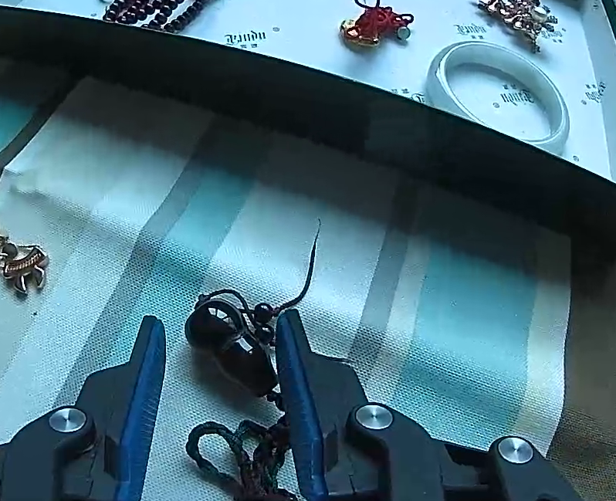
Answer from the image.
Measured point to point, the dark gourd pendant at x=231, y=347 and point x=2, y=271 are 8.4 centimeters apart.
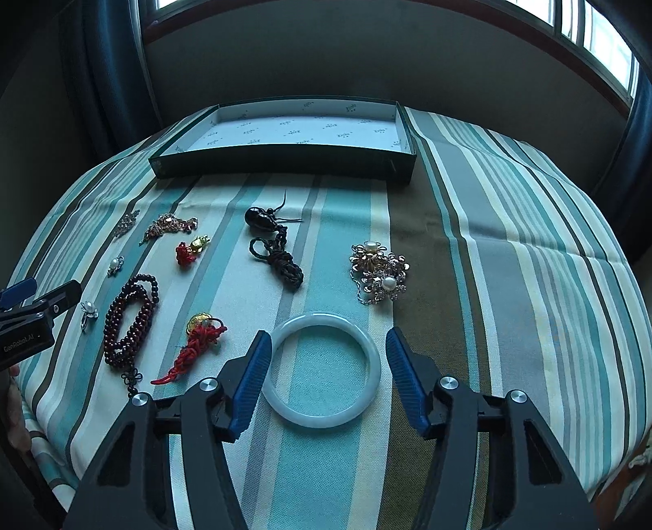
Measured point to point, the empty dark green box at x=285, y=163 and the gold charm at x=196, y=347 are 19.7 centimeters apart.
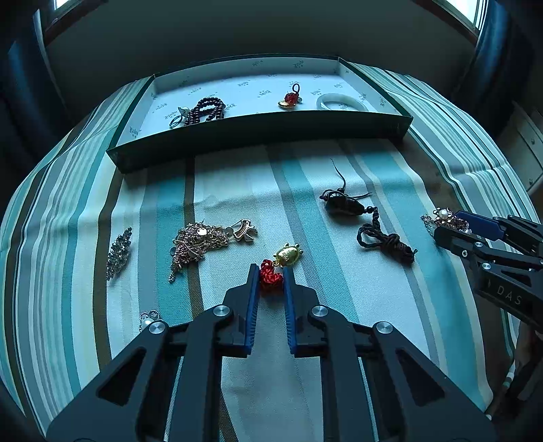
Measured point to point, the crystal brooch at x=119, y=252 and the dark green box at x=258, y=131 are 15.4 centimeters apart.
